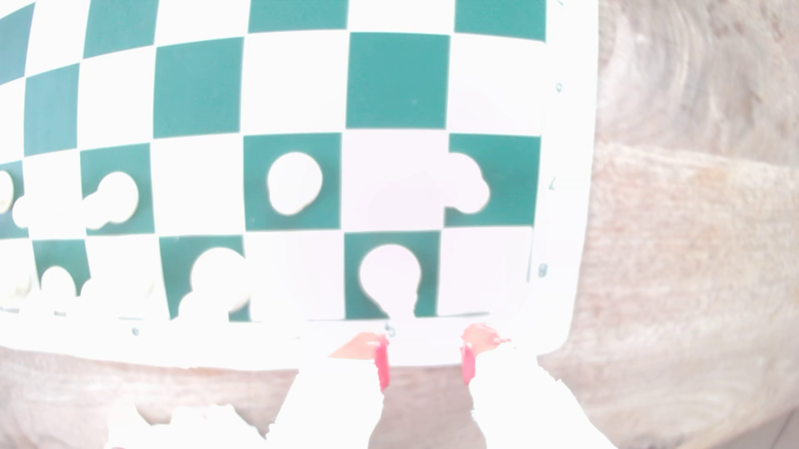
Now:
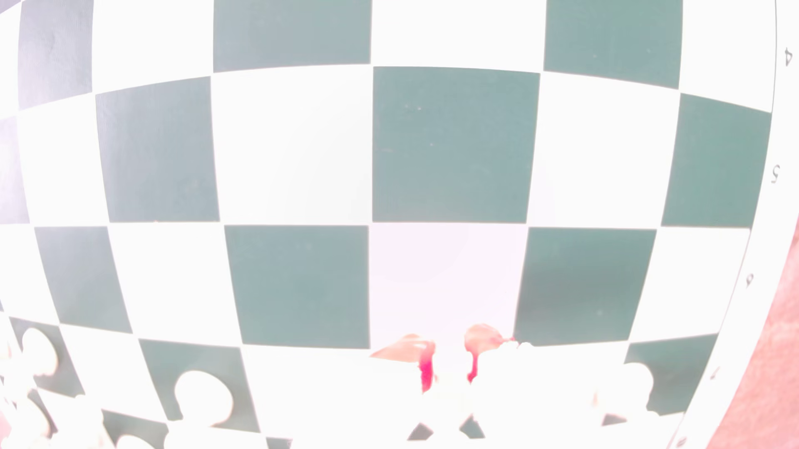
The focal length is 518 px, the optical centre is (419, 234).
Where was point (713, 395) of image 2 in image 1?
[560, 210]
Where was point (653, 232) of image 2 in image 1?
[443, 36]
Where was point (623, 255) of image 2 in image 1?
[420, 52]
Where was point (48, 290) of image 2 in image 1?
[21, 129]
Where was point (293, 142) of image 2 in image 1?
out of view
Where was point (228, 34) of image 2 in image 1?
out of view
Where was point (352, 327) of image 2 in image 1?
[225, 114]
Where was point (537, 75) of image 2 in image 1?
out of view
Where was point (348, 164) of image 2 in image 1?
[232, 0]
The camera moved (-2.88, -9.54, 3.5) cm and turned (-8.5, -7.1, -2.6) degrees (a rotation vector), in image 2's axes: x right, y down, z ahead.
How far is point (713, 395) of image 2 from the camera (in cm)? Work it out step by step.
In image 1: (560, 210)
Lens distortion: too large to triangulate
Depth ≈ 15.2 cm
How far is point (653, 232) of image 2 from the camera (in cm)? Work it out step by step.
In image 1: (443, 36)
Lens distortion: too large to triangulate
Depth ≈ 12.4 cm
